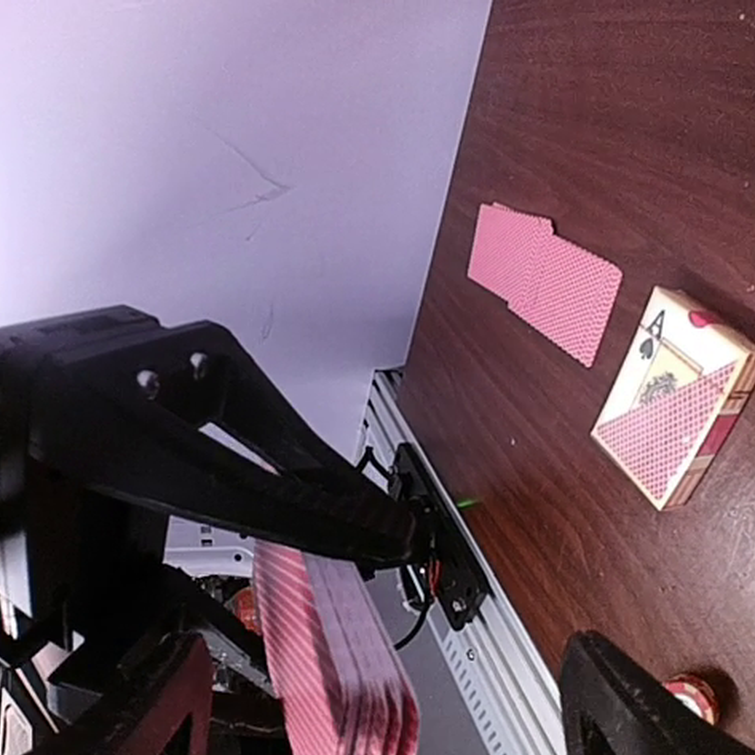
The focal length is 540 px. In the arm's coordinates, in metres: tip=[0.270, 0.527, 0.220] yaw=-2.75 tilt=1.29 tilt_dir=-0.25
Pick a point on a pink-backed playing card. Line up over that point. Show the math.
Pink-backed playing card: at (565, 294)
Spot straight below the gripper: (385, 669)
Gap right in the image ≈ -0.161 m (measured parallel to the ground, though from here the point appears right of the landing spot)
Gap up in the image ≈ 0.153 m
Image right, in the arm's axes = (cos(yaw), sin(yaw)) = (cos(-2.75), sin(-2.75)) = (-0.924, -0.382)
Image up, in the arm's axes = (-sin(yaw), cos(yaw)) = (0.382, -0.924)
Move = gap right × image right + gap up × image up = -0.161 × (-0.924, -0.382) + 0.153 × (0.382, -0.924) = (0.207, -0.080) m
Goal = tip + move = (0.270, 0.527) + (0.207, -0.080) = (0.477, 0.447) m
Length of the move = √(0.207² + (-0.080)²) = 0.222 m
Already lined up (within 0.02 m)? 0.222 ≥ 0.02, so no
